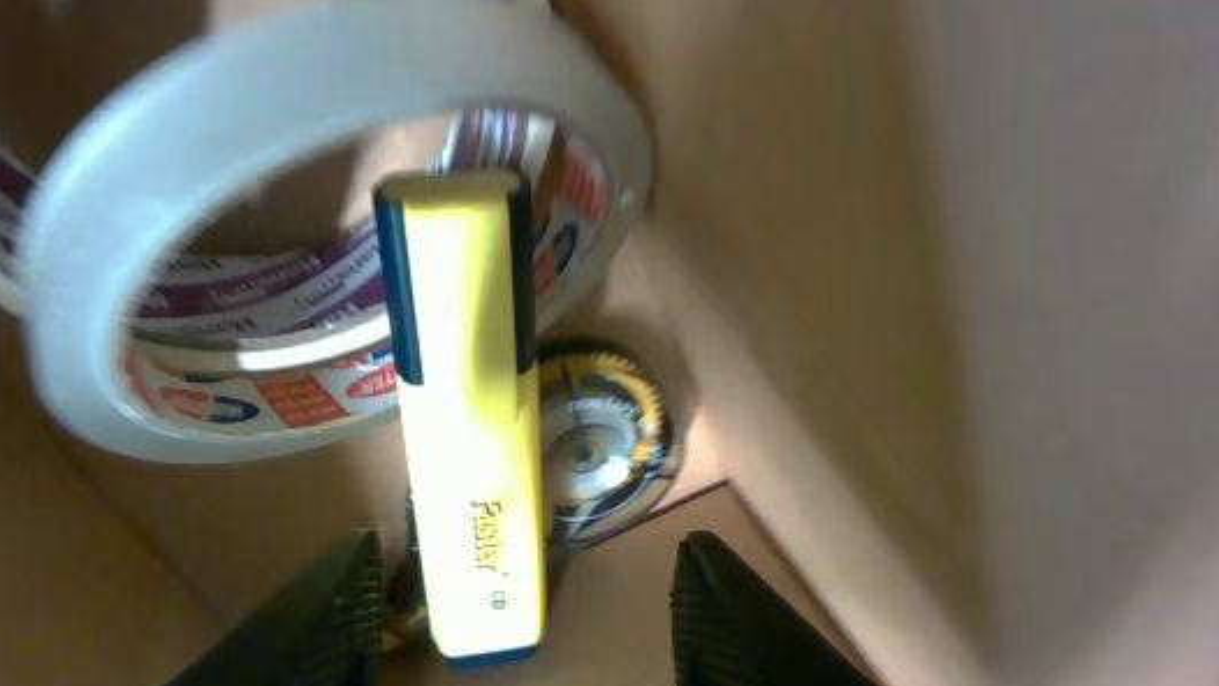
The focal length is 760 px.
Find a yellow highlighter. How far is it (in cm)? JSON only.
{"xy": [453, 219], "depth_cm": 11.3}
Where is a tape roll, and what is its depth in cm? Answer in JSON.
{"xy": [390, 56], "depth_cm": 8.3}
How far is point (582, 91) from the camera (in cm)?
10.1
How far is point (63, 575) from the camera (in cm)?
14.2
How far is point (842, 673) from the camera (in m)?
0.061
